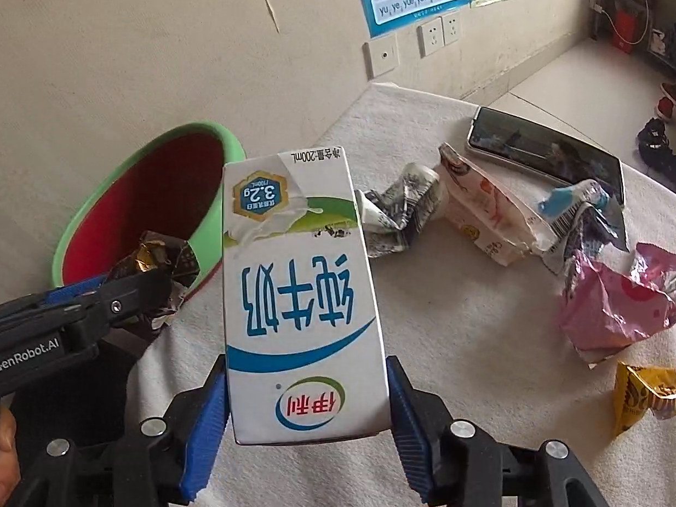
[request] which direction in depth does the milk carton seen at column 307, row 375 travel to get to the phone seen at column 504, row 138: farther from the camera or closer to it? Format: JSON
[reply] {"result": "farther"}
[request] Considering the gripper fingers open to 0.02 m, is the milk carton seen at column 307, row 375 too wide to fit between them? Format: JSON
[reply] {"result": true}
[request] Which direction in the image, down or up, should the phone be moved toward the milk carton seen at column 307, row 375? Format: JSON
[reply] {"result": "down"}
